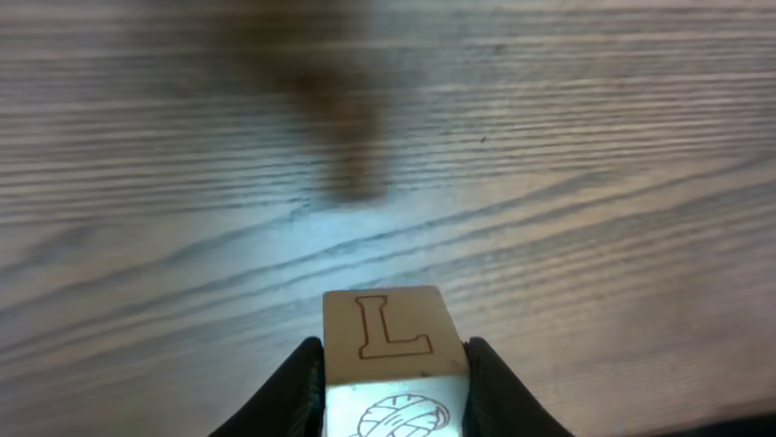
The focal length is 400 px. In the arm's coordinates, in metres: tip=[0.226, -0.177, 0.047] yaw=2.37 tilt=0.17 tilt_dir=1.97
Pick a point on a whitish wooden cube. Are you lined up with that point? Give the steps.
Whitish wooden cube: at (397, 364)
Spot straight below the gripper: (385, 359)
Offset right in the image ≈ 0.002 m
Offset up in the image ≈ 0.010 m
Image right, in the arm's axes = (cos(yaw), sin(yaw)) = (cos(2.37), sin(2.37)) = (-0.717, 0.697)
Image up, in the arm's axes = (-sin(yaw), cos(yaw)) = (-0.697, -0.717)
Move = offset right × image right + offset up × image up = 0.002 × (-0.717, 0.697) + 0.010 × (-0.697, -0.717) = (-0.008, -0.006) m
Goal = tip + move = (0.226, -0.177) + (-0.008, -0.006) = (0.218, -0.183) m
Length of the move = √((-0.008)² + (-0.006)²) = 0.010 m
Lined up (within 0.02 m)? 0.010 < 0.02, so yes
